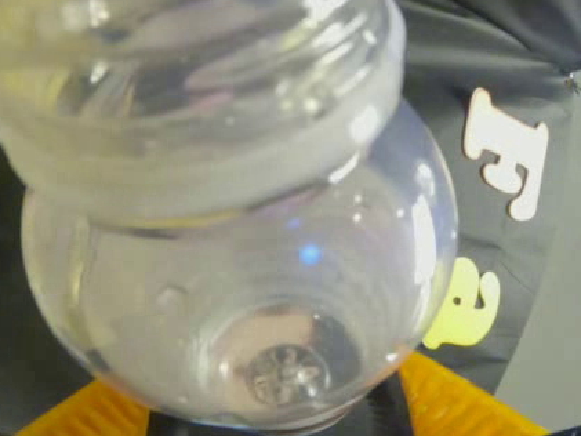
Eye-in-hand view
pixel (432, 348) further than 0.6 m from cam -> yes
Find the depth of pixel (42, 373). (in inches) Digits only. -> 25.2
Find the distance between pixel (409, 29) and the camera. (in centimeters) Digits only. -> 91.3
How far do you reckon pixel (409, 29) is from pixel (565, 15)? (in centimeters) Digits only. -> 44.3
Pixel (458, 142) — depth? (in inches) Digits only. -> 38.4
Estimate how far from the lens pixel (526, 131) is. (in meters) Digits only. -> 1.087
